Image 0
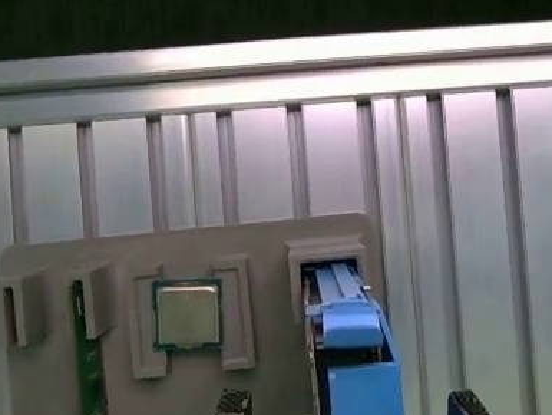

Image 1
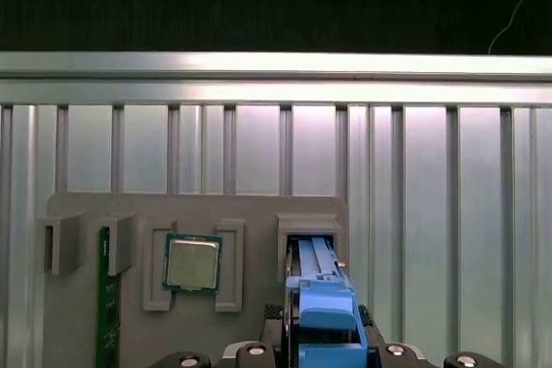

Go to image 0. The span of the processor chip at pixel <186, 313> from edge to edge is 3 centimetres.
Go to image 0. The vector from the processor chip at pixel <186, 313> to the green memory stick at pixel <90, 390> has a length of 6 centimetres.
